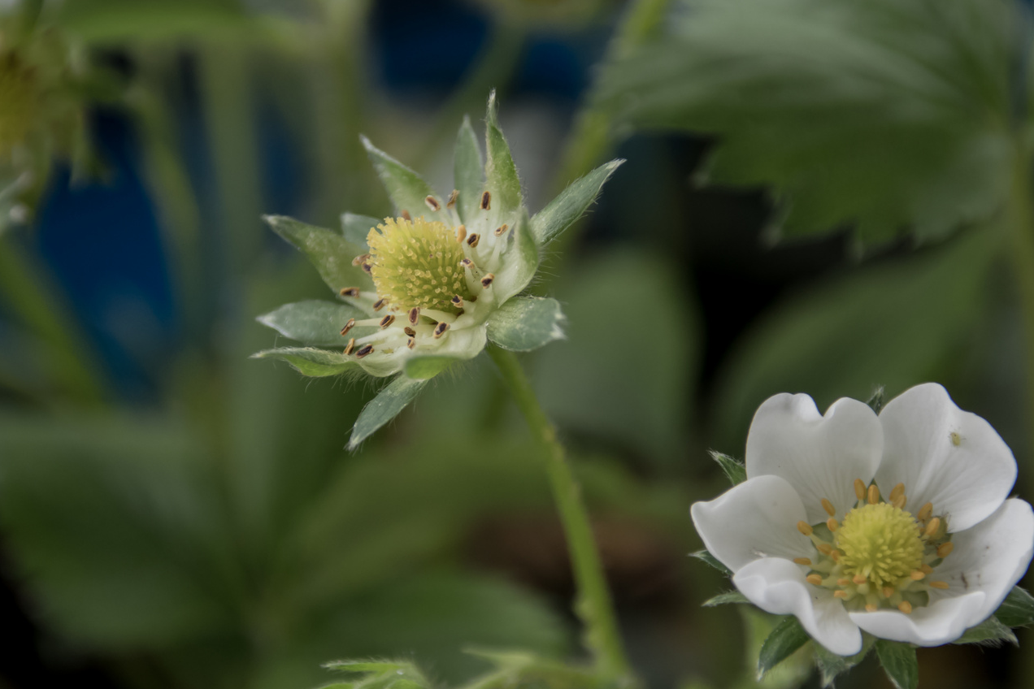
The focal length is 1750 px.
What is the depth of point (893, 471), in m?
0.13
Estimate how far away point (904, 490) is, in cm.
13.3
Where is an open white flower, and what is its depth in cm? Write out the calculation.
Pixel: (864, 530)
Endpoints: (693, 509), (1033, 527)
Apparent size = sqrt((1033 - 693)**2 + (527 - 509)**2) = 340 px
Actual size ~ 2.5 cm
Distance from the camera = focal length * actual size / apparent size = 1750 * 2.5 / 340 = 12.9 cm
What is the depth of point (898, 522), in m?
0.13
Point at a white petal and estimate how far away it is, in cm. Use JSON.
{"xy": [966, 580], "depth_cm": 13.0}
